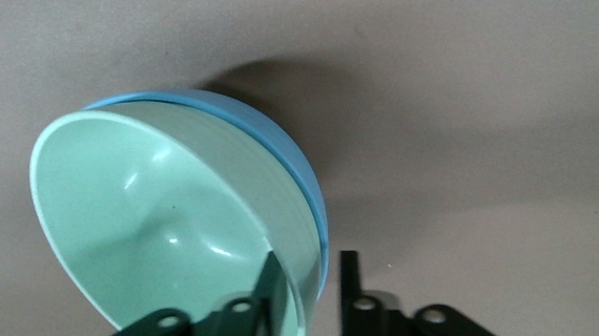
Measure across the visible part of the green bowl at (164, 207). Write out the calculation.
Real span ≈ 11.7 cm
Edges: (31, 180), (319, 267)
Span in pixels = √((319 − 31)² + (267 − 180)²) = 301 px
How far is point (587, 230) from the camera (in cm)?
19.9
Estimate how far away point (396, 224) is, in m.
0.215
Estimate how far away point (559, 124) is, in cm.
18.4
